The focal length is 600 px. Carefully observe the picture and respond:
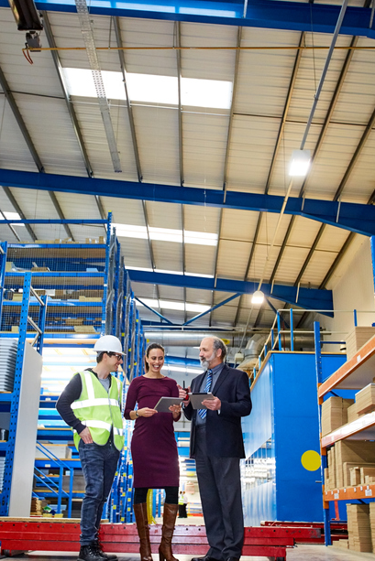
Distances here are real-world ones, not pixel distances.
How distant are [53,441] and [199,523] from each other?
1337cm

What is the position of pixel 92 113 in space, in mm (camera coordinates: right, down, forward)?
(-2236, -3912, 13989)

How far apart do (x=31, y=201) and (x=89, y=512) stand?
15230 millimetres

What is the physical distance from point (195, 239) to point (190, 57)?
321 inches

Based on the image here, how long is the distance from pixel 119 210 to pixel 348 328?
7.92 meters

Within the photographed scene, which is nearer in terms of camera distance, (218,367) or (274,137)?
(218,367)

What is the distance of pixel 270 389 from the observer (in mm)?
13484

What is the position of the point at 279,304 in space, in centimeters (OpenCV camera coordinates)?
(367, 95, 2401)

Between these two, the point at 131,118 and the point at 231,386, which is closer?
the point at 231,386

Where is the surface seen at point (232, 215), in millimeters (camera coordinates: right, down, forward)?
(1297, -1882, 17318)

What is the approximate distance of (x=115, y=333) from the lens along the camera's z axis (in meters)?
12.7

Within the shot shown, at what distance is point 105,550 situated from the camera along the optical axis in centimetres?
532

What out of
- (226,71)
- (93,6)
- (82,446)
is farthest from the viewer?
(226,71)

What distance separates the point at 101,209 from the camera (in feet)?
61.0

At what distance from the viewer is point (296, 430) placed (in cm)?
1291

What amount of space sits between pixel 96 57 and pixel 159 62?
6.83 feet

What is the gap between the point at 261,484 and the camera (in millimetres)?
15099

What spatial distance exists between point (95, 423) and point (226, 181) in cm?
1171

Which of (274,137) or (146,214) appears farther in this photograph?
(146,214)

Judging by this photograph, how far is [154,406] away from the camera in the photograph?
16.4ft

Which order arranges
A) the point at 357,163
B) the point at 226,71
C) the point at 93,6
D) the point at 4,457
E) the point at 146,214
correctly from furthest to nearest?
1. the point at 146,214
2. the point at 357,163
3. the point at 226,71
4. the point at 93,6
5. the point at 4,457

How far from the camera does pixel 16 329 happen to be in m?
11.8

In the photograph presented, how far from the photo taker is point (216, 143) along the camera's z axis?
14225 mm
